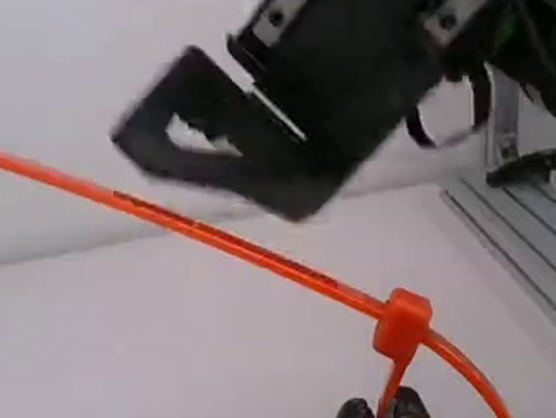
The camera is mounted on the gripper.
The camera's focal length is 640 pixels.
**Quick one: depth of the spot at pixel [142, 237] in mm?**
about 928 millimetres

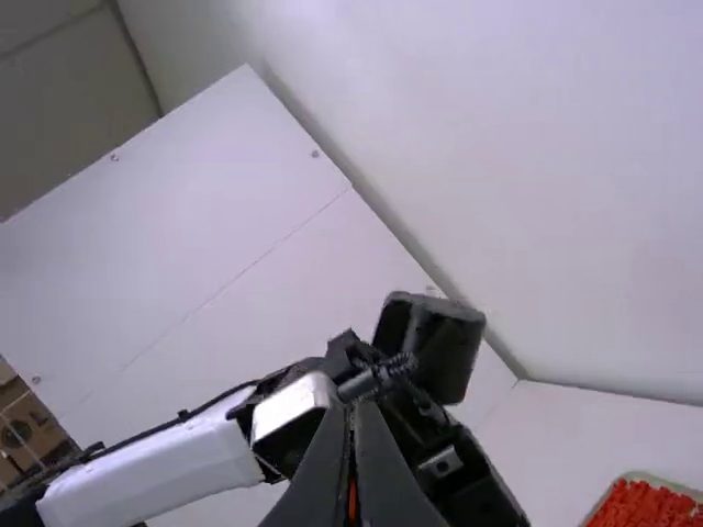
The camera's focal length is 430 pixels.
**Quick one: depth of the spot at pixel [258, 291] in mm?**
about 924 millimetres

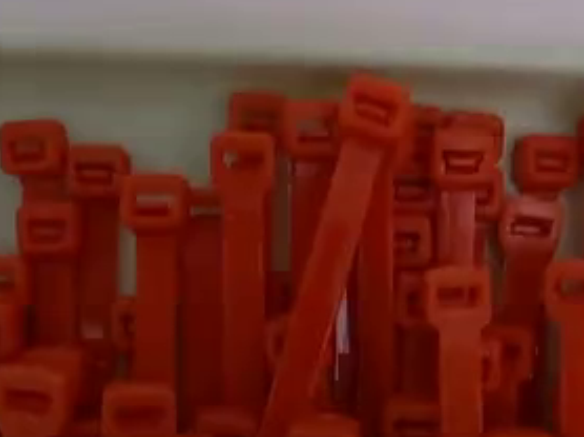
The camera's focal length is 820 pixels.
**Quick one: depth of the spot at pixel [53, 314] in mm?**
about 122 millimetres

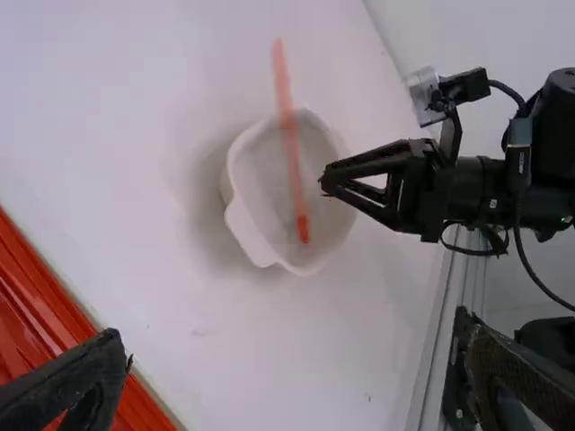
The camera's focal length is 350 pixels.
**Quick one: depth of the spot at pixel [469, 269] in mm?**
about 693 millimetres

